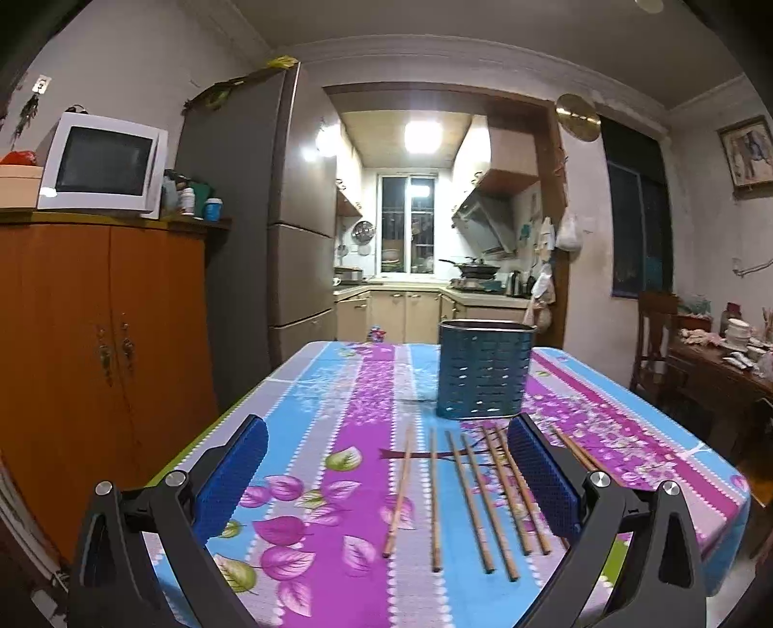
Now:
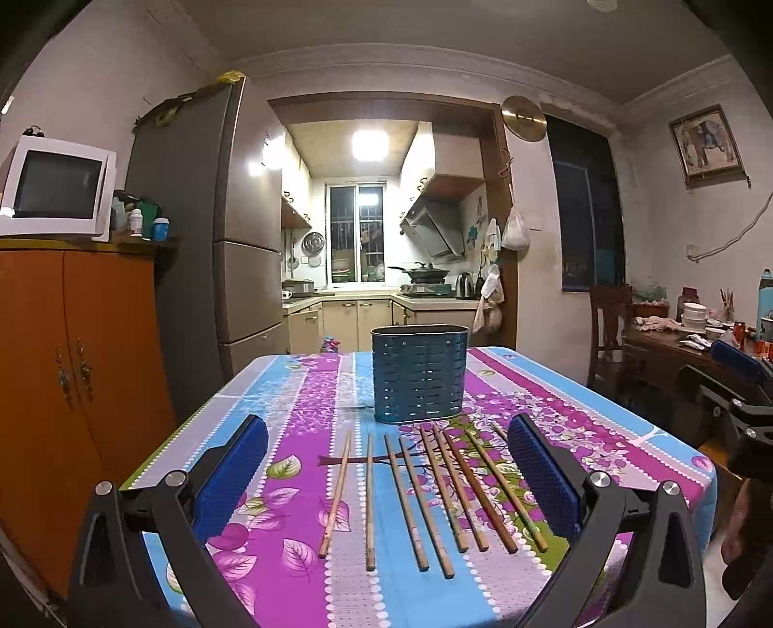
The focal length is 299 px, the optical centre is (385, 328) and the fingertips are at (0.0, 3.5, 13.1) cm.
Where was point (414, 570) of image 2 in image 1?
[479, 572]
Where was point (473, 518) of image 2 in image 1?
[537, 520]
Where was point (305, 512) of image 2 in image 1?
[366, 507]
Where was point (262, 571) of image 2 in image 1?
[320, 569]
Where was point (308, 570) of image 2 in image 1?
[371, 569]
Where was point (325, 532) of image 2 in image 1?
[389, 530]
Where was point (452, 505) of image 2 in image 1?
[516, 506]
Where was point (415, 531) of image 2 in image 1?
[481, 532]
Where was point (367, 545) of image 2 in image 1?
[433, 544]
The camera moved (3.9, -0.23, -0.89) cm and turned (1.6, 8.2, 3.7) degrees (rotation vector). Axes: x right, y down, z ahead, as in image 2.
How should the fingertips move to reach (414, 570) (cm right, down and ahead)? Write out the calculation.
Match in image 1: (479, 572)
Lens distortion: too large to triangulate
Estimated depth ≈ 18.1 cm
Right of the camera ≈ 2.4 cm
Down from the camera ≈ 19.4 cm
Offset = (right, down, depth) − fingertips = (2.4, 19.4, 18.1) − (0.0, 3.5, 13.1) = (2.4, 15.9, 5.0) cm
Between the fingers? no
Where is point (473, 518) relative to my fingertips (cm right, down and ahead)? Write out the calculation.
Match in image 1: (537, 520)
Lens distortion: too large to triangulate
Estimated depth ≈ 23.2 cm
Right of the camera ≈ 8.4 cm
Down from the camera ≈ 17.9 cm
Offset = (right, down, depth) − fingertips = (8.4, 17.9, 23.2) − (0.0, 3.5, 13.1) = (8.4, 14.4, 10.1) cm
Between the fingers? no
